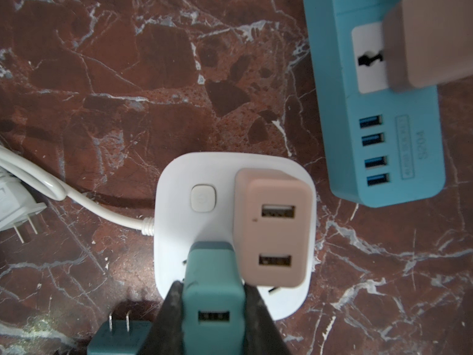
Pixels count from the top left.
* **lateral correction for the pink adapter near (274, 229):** Right.
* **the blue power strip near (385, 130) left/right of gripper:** Right.
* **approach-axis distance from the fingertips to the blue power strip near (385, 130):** 5.2 cm.
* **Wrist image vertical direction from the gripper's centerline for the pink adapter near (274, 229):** Up.
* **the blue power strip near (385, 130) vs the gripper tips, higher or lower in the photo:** Higher.
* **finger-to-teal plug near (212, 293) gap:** 2.0 cm.
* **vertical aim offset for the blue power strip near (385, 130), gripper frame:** 5.5 cm up.
